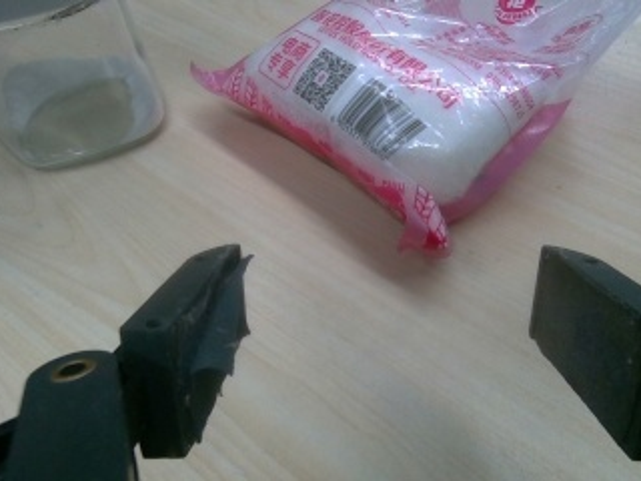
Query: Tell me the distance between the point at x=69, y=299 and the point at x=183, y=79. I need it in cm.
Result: 14.2 cm.
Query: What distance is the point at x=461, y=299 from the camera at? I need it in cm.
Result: 16.1 cm.
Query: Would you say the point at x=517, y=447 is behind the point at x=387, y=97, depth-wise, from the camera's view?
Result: No.
